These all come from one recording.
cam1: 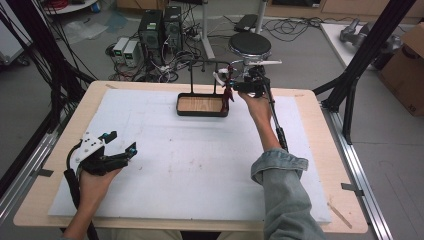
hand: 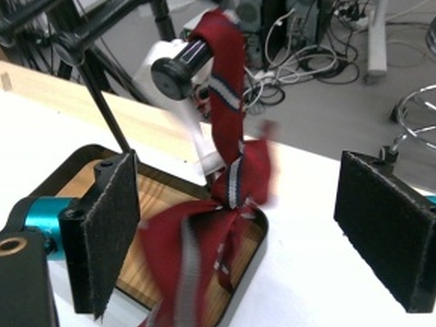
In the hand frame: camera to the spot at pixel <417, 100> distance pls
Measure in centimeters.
113.1
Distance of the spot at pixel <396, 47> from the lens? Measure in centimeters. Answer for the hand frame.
152.9
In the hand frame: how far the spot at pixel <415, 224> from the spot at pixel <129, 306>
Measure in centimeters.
20.8
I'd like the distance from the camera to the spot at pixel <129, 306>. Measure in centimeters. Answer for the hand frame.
22.9
